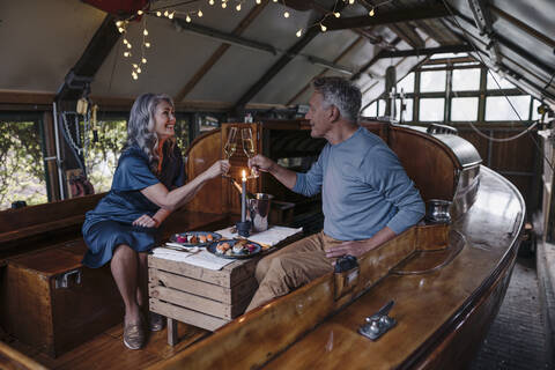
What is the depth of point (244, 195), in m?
2.289
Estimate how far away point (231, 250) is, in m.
2.129
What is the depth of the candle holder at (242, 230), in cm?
242.8
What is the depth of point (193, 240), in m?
2.297
